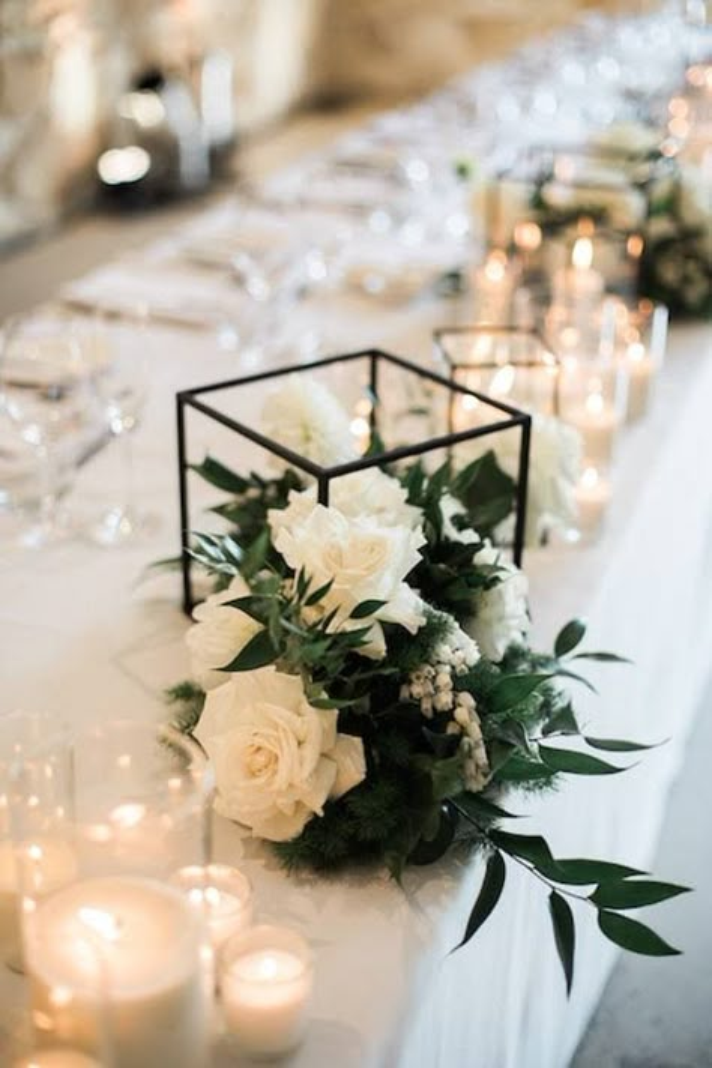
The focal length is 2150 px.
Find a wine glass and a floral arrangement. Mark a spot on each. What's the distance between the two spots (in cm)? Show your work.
Wine glass: pixel (120, 421), depth ~ 191.3 cm
Floral arrangement: pixel (391, 678), depth ~ 143.3 cm
Offset across the image ~ 30.4 cm
Depth offset = 191.3 - 143.3 = 48.0 cm
Straight-line distance = sqrt(offset across the image**2 + depth offset**2) = sqrt(30.4**2 + 48.0**2) = 56.8 cm
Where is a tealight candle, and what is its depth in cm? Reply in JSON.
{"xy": [218, 899], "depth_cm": 132.5}
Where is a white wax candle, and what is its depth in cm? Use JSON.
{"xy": [266, 1001], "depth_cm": 125.7}
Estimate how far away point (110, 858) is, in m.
1.21
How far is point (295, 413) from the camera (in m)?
1.68
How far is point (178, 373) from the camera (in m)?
2.37
